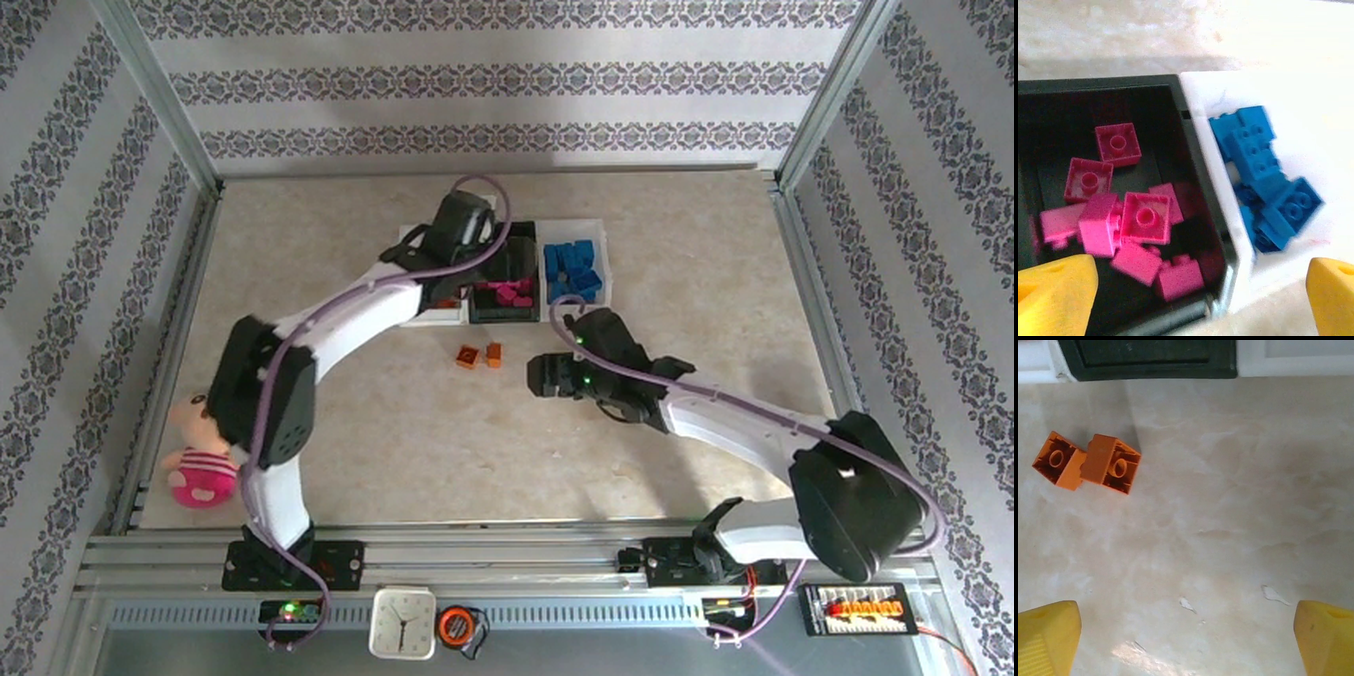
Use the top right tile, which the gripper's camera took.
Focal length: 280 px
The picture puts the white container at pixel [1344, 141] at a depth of 359 mm.
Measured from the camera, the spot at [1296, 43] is 393 mm away.
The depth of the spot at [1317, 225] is 300 mm.
